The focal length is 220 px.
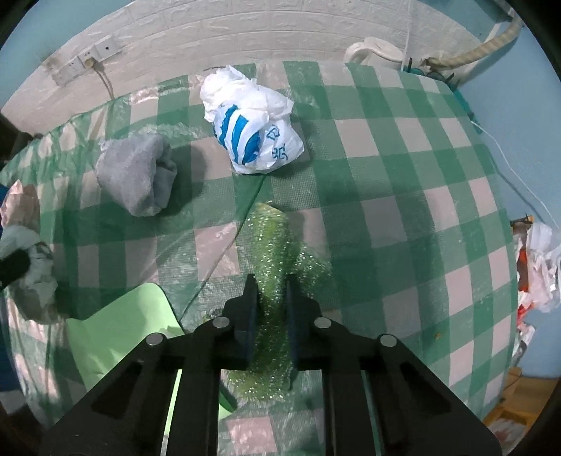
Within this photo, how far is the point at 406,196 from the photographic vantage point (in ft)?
0.468

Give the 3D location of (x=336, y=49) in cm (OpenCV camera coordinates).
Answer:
(21.9, -59.2, 52.0)

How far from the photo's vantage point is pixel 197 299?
0.130m

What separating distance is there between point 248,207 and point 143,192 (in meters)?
0.069

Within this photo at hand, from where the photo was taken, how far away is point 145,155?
0.103 metres

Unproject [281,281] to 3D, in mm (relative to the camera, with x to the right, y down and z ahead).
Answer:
(5, 28, 109)

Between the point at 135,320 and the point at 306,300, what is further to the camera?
the point at 135,320

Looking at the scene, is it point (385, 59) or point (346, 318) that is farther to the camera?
point (385, 59)

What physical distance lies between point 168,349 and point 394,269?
142 mm

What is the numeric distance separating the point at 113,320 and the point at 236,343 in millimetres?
122

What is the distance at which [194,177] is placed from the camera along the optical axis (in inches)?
5.81

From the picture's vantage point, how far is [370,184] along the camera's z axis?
14.6 centimetres

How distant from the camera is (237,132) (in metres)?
0.106

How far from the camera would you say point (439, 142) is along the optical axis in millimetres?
146

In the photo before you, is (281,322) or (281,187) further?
(281,187)

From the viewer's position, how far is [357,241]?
0.452 ft

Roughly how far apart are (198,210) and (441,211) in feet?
0.623
